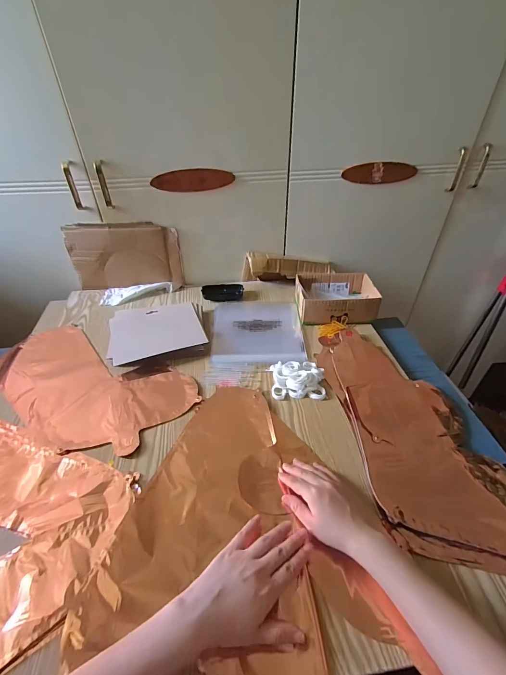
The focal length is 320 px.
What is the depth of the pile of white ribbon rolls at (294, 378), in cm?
62.0
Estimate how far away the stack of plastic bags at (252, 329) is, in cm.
74.4
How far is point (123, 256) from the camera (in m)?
0.809
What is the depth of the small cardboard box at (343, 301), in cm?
77.5
